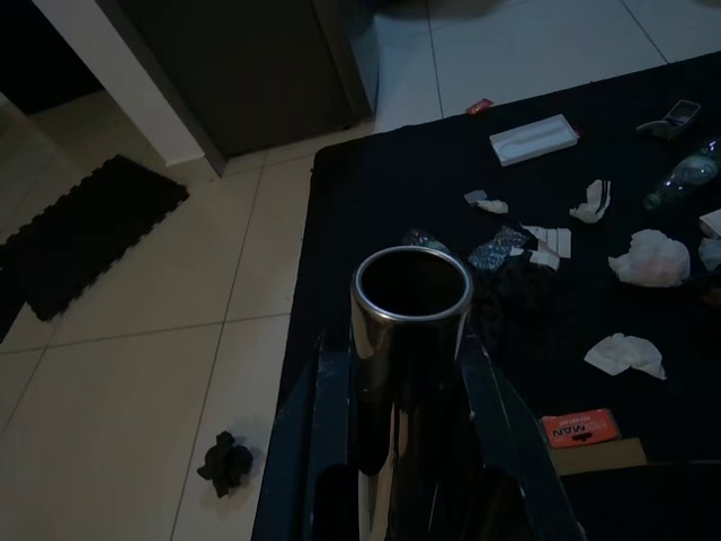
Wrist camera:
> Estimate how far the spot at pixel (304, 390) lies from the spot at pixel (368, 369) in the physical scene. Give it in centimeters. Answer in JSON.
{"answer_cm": 1.1}
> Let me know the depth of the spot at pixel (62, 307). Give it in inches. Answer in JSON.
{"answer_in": 40.3}
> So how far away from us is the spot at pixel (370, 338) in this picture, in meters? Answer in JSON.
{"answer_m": 0.070}
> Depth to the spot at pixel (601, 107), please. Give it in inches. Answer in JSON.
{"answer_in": 35.1}
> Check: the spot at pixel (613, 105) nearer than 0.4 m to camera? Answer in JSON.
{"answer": false}
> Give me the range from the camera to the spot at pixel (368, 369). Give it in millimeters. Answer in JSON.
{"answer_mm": 73}
